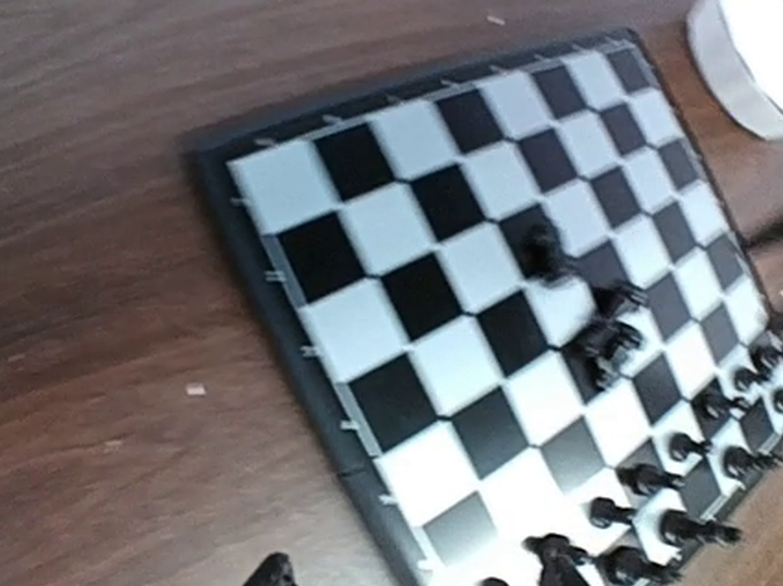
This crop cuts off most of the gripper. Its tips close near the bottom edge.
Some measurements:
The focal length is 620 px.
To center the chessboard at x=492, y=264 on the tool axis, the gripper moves 32 millimeters to the right and 25 millimeters down.
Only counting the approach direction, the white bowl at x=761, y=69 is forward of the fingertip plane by 333 millimeters.
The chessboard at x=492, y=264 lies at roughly 271 millimeters from the camera.
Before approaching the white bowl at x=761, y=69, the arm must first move 238 millimeters to the right and 57 millimeters up.
